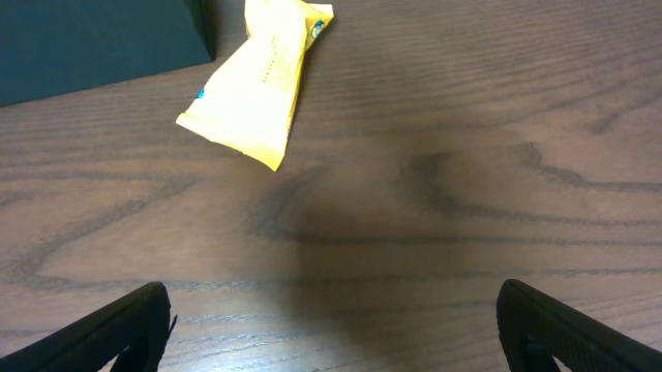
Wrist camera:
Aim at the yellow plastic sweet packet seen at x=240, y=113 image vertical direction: up
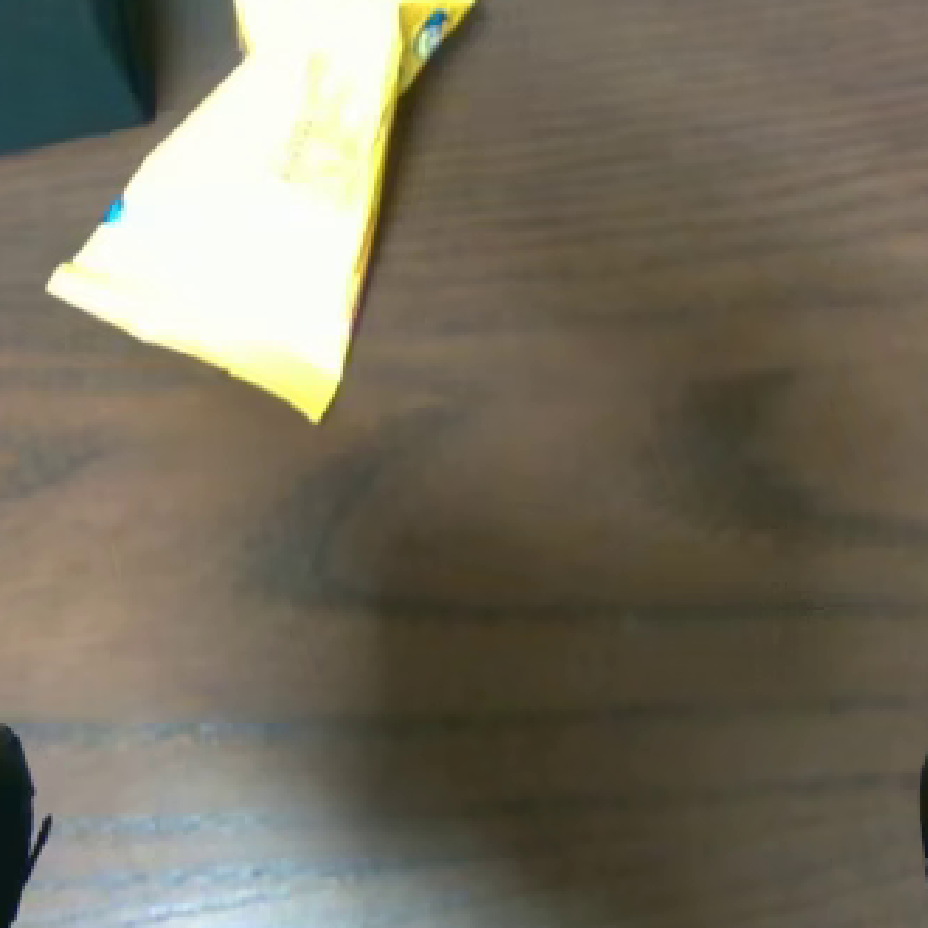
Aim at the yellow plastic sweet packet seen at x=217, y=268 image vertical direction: up
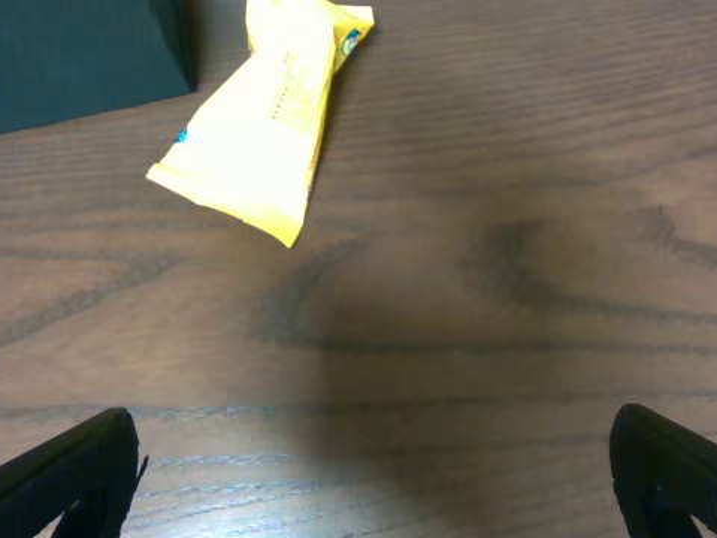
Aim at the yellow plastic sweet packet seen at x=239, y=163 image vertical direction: up
